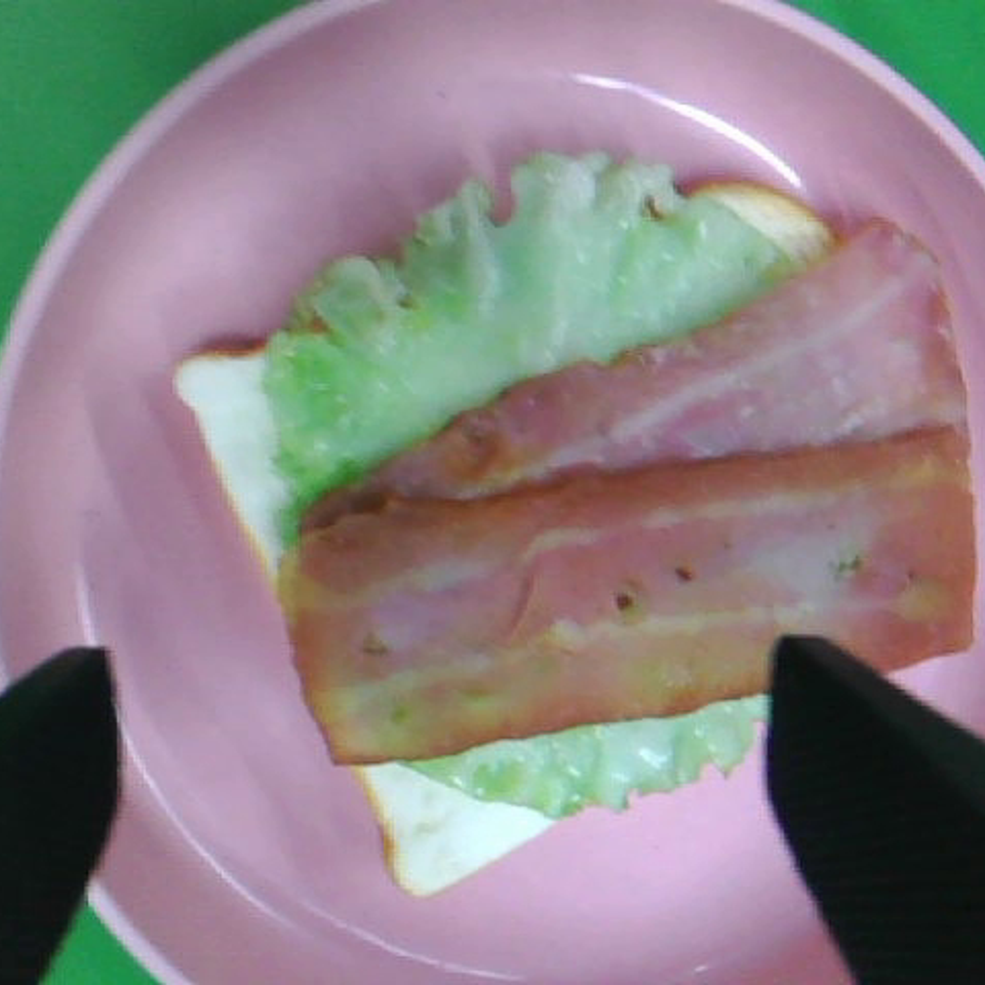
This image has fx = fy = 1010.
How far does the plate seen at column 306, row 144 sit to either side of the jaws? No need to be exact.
Left: 2 centimeters.
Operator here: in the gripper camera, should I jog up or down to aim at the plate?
Up.
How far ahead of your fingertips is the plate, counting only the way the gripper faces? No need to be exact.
9 centimeters.
